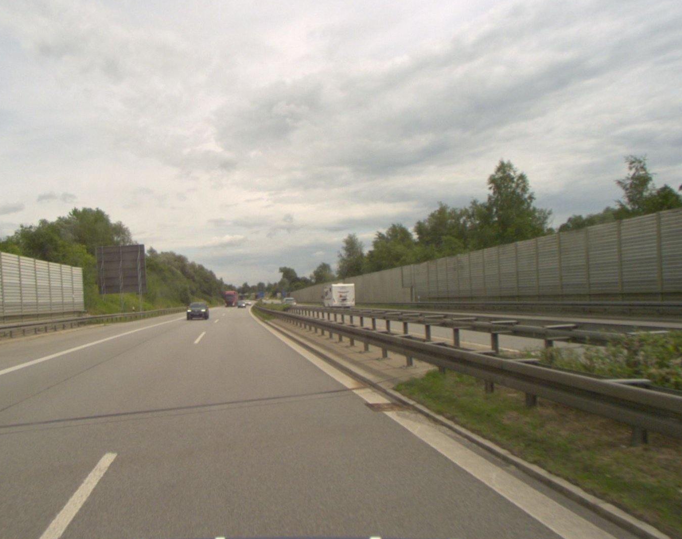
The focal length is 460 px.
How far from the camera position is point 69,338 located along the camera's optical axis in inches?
746

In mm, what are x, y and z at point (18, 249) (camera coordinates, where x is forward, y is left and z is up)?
(32948, 26665, 1933)

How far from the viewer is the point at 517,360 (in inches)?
401

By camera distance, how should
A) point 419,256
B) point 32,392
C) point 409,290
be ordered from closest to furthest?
point 32,392 → point 409,290 → point 419,256

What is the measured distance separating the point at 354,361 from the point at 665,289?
1836 cm

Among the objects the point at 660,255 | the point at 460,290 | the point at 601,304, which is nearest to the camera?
the point at 660,255

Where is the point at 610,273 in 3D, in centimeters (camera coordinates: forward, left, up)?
(2697, -1246, -41)

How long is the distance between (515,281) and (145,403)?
31.0m

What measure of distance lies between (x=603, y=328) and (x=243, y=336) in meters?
13.6

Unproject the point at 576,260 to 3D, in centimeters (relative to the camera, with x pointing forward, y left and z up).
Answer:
(2915, -1188, 32)

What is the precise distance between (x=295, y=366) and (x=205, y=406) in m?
4.50

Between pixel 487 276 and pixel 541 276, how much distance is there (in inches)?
234

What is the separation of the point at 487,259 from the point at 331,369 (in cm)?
2886

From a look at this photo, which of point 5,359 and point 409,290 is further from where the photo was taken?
point 409,290

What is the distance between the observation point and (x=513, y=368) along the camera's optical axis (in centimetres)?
888

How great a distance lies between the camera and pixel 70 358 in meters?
12.2

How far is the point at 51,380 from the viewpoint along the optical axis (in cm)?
848

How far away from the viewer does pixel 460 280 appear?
137 feet

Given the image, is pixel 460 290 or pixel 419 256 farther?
pixel 419 256

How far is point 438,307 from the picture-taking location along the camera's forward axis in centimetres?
4576

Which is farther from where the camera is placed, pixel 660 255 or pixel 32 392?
pixel 660 255

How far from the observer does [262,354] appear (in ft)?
44.7

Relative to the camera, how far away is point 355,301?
156 ft
